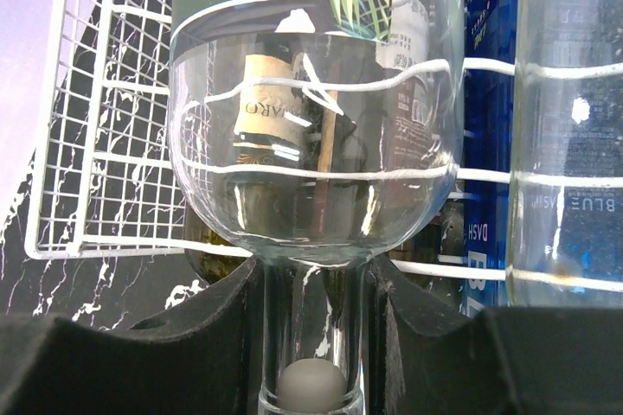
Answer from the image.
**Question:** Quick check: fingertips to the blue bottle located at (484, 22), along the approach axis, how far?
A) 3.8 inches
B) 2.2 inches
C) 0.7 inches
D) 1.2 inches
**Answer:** A

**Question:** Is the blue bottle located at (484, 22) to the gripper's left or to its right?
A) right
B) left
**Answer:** A

